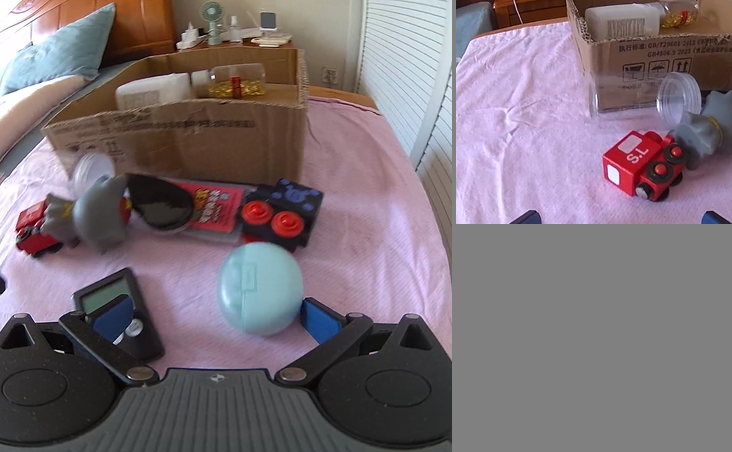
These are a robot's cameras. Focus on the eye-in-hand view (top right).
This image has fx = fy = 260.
The distance between the lens and the point at (x=515, y=147) is 226mm.
The depth of the point at (x=503, y=162) exceeds that of the red wooden toy train seen at (x=642, y=164) by 43mm.
Of the two, the point at (x=709, y=88) and the point at (x=556, y=67), the farther is the point at (x=556, y=67).
The depth at the point at (x=646, y=217) is 169mm.
The point at (x=577, y=195) appears at a camera distance of 186mm.
The camera is separated from the point at (x=606, y=112) by 253mm.
